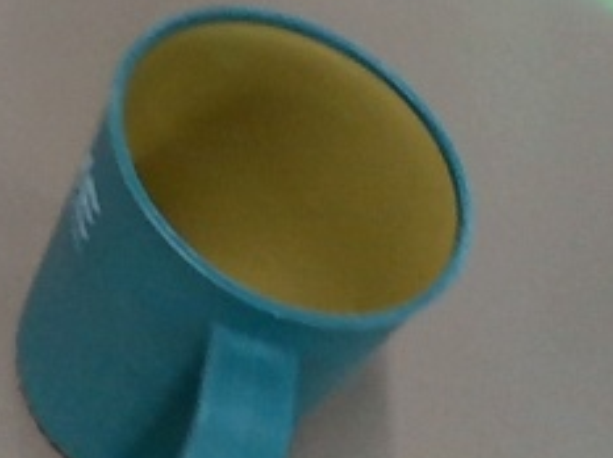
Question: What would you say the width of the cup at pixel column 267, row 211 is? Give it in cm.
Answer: roughly 6.6 centimetres

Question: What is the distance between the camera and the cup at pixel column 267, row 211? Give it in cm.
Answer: 26.5 centimetres, roughly.

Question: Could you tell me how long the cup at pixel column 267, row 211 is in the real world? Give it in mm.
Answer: Around 119 millimetres, longest side.

